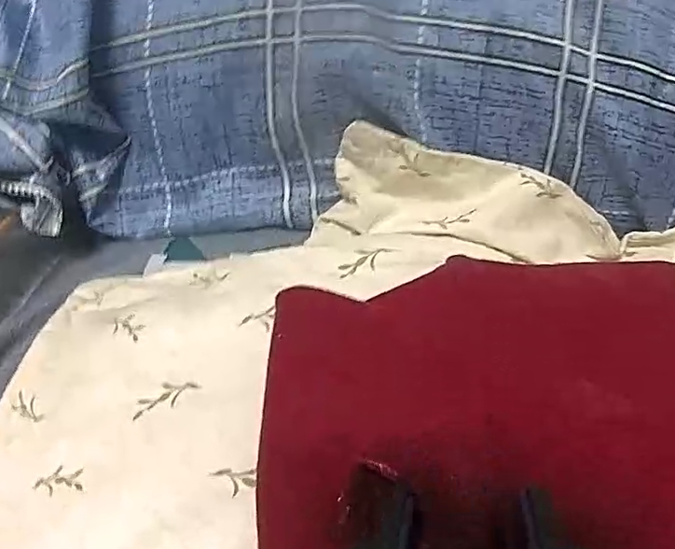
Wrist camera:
Question: What's the distance from my viewpoint to point x=35, y=517?
Answer: About 6.3 in.

Question: what depth is point x=269, y=521 at
Answer: About 5.1 in.

Question: Tell me how far into the scene point x=89, y=178 sits, measured from the camera.
Answer: About 11.7 in.

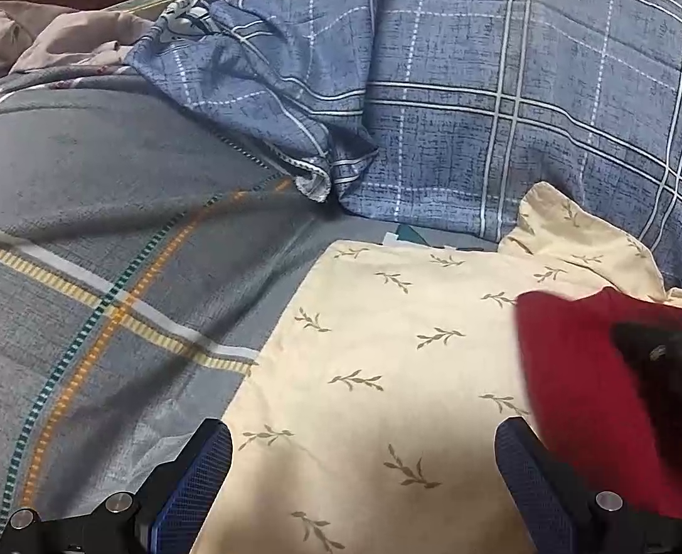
Question: What's the distance from my viewpoint to point x=59, y=360?
Answer: About 5.3 in.

Question: what depth is point x=345, y=489 at
Answer: About 5.2 in.

Question: Tell me how far into the scene point x=224, y=234 sits, measured from the camera.
Answer: About 8.8 in.

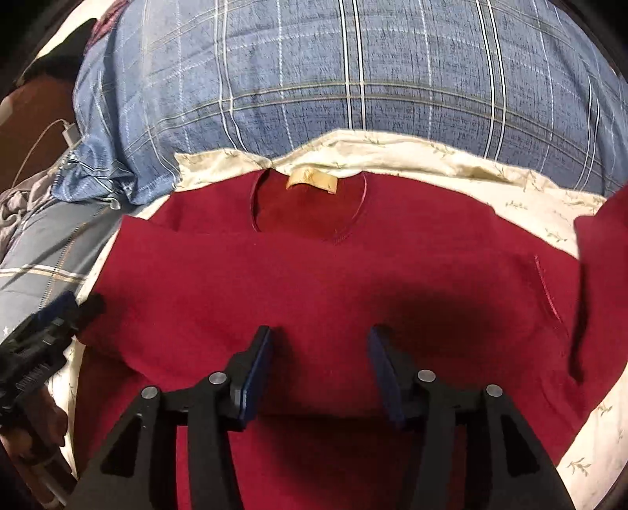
Question: What's the distance from my viewpoint to point x=519, y=214?
Answer: About 6.0 in.

Question: what depth is point x=357, y=328 at
Answer: About 4.6 in.

Question: Tell me how far into the scene point x=245, y=436 sits, measured from the camera.
Answer: About 3.8 in.

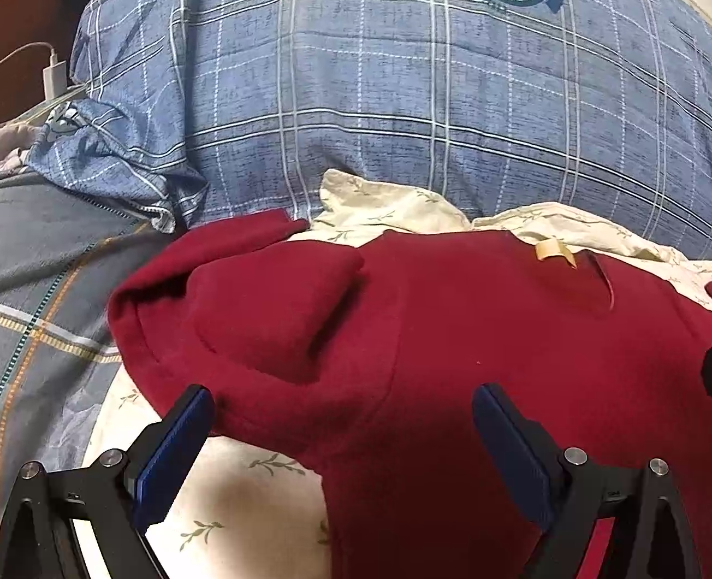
Question: What's the distance from my viewpoint to point x=161, y=364?
Answer: About 6.0 in.

Question: what depth is point x=403, y=326 at
Answer: About 7.2 in.

Question: Tell me how far into the scene point x=173, y=236 sits, measured from the camera.
Answer: About 11.8 in.

